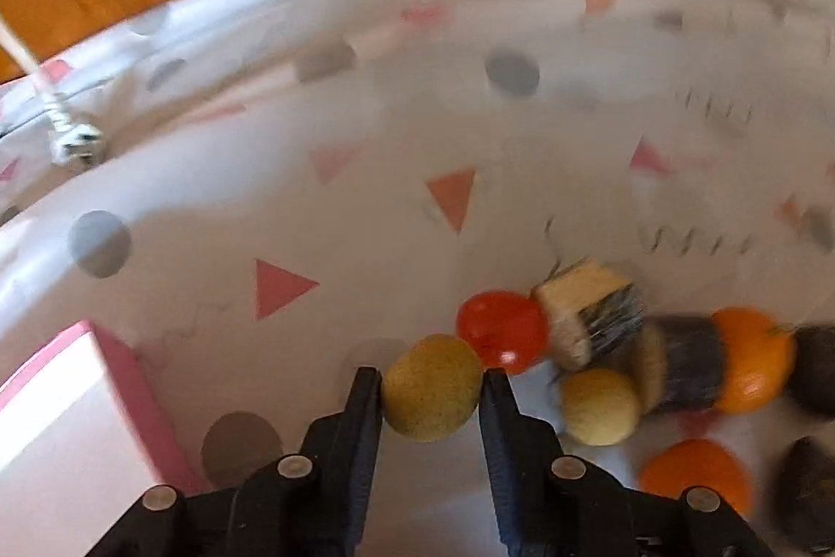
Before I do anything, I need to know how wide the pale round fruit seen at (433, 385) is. about 30 mm
